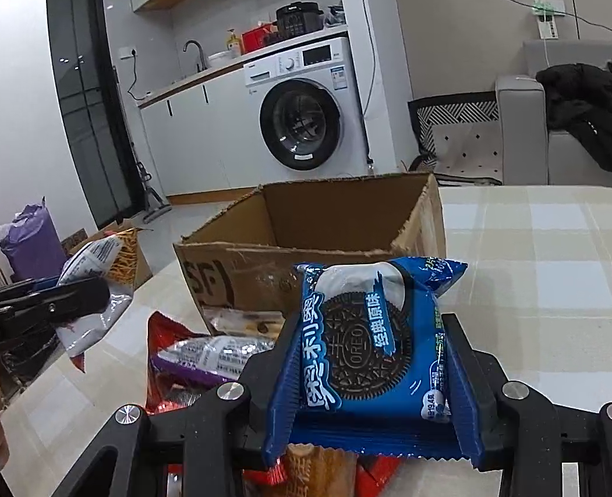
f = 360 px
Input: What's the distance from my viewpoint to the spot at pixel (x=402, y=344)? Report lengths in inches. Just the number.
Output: 3.8
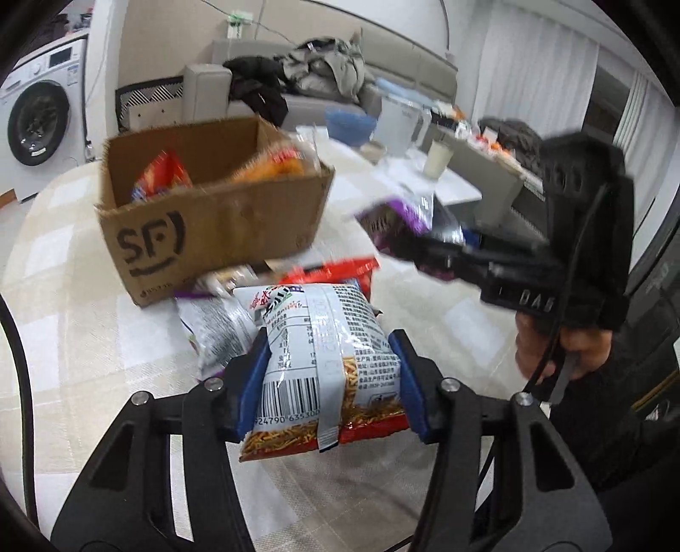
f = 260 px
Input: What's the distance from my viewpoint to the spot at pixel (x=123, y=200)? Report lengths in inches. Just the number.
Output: 10.0
